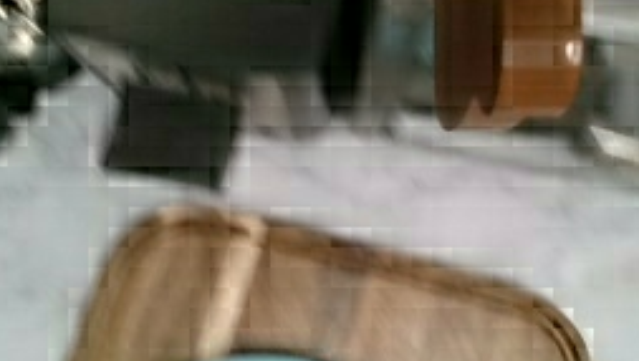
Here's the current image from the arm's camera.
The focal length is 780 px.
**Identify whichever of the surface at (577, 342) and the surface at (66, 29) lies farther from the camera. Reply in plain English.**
Looks like the surface at (577, 342).

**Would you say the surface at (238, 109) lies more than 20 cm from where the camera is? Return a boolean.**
true

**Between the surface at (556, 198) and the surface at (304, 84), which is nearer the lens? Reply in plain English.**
I'd say the surface at (304, 84).

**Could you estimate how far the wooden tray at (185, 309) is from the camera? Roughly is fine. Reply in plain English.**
The camera is 49 cm from the wooden tray at (185, 309).

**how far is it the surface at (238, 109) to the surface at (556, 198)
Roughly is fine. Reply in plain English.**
Close to 23 cm.

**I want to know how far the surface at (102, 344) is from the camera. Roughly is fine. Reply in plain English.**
About 49 cm from the camera.

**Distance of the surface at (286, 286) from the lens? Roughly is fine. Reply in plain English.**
49 cm from the camera.

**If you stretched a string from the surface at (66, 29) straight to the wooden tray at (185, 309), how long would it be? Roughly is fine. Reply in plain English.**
It comes to 21 cm.

